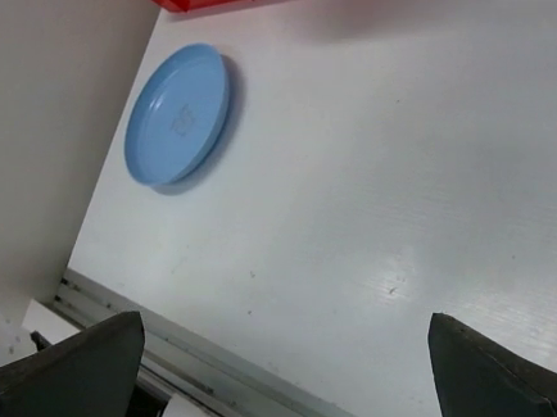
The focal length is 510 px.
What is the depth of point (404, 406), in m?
0.39
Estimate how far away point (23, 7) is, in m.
0.71
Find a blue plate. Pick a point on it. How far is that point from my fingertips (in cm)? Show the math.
Where the fingertips would meet: at (282, 325), depth ≈ 14.9 cm
Blue plate: at (181, 107), depth ≈ 67.7 cm
Forward = object depth − fingertip depth = 67.7 − 14.9 = 52.8 cm
Right of the fingertips ≈ -15.7 cm
Down from the fingertips ≈ -22.6 cm
Distance = √(forward² + right² + down²) = √(52.8² + (-15.7)² + (-22.6)²) = 59.5 cm
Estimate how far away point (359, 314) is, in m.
0.43
